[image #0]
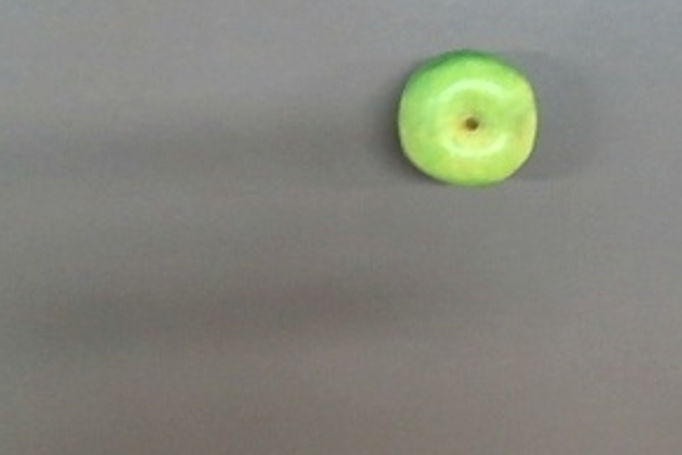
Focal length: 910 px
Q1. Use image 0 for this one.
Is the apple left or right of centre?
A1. right

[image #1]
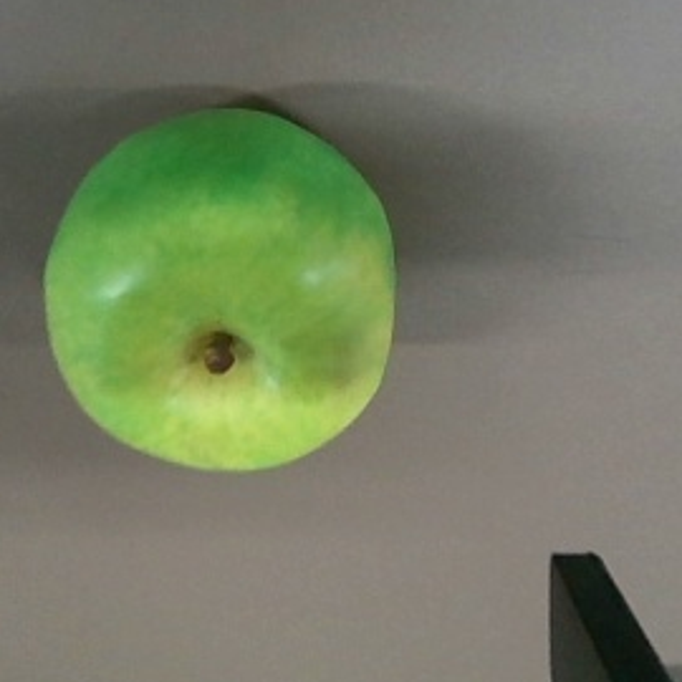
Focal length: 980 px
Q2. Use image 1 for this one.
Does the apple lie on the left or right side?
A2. left

